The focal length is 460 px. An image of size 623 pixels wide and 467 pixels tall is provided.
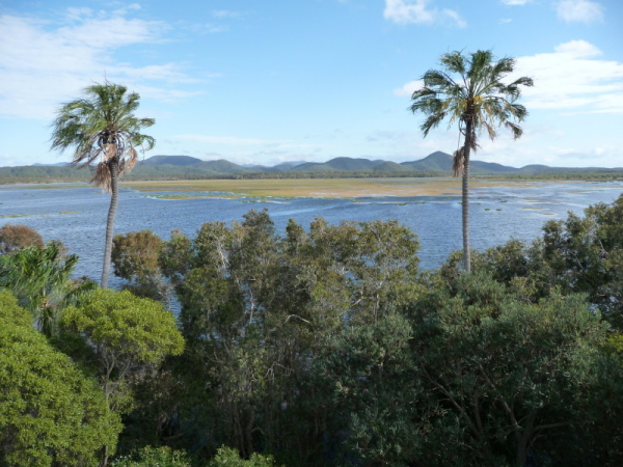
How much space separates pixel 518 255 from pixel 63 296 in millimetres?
16962

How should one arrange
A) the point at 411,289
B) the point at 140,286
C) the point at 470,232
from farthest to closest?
1. the point at 470,232
2. the point at 140,286
3. the point at 411,289

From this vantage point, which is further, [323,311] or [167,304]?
[167,304]

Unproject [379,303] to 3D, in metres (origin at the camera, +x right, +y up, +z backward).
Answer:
(2.25, -2.32, -15.20)

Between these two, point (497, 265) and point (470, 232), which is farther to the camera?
point (470, 232)

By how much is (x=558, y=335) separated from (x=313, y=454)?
9.21 m

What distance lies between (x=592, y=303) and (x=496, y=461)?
329 inches

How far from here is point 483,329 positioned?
436 inches

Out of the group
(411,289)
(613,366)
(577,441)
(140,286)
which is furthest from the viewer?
(140,286)

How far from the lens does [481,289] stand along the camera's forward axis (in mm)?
12398

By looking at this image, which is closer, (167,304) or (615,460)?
(615,460)

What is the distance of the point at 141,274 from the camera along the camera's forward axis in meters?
24.2

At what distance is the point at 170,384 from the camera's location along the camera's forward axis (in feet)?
51.1

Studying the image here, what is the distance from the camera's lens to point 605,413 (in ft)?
31.4

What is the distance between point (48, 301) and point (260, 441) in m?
9.02

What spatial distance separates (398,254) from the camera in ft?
50.5

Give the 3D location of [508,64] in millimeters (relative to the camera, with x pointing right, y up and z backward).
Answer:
(7013, 6014, -16375)

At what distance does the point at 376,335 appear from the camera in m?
11.9

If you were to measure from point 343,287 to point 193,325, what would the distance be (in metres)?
5.39

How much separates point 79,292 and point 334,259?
880 cm

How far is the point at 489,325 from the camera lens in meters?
10.9

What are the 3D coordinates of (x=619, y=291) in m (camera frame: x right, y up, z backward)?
(9.62, -1.80, -14.35)

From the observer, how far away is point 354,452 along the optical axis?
11.8 m
